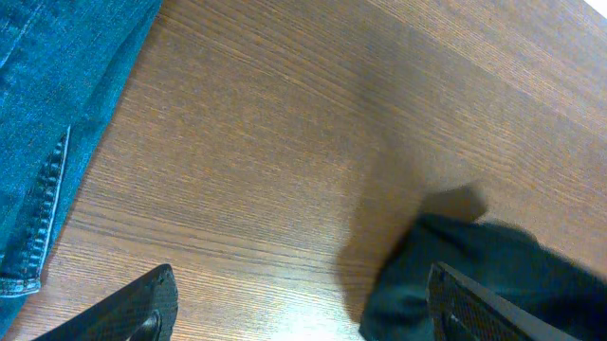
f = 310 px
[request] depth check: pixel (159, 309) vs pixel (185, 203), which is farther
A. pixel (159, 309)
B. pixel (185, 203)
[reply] B
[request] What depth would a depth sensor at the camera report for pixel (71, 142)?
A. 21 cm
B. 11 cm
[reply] A
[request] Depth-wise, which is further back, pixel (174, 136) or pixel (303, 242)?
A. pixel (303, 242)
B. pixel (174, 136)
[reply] A
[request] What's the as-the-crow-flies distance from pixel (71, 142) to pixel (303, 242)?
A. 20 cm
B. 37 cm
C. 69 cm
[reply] A
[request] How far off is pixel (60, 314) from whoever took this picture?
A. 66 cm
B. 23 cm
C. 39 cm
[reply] B
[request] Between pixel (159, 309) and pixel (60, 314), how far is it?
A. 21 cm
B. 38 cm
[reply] A
